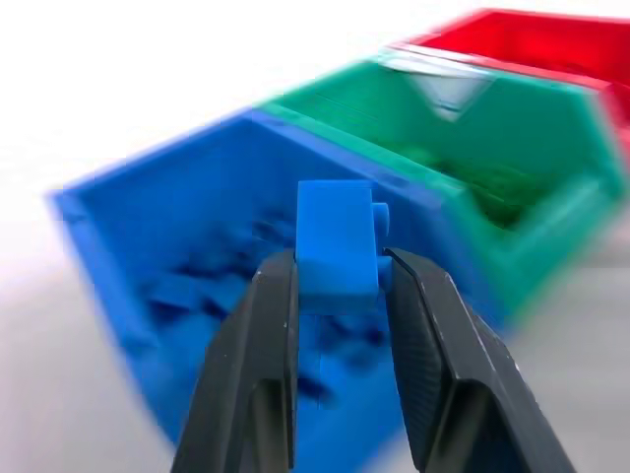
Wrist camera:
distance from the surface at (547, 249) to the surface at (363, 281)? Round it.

14 cm

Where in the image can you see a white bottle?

Not in this picture

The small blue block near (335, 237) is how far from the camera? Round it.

9 cm

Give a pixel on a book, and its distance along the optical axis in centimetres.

Not visible

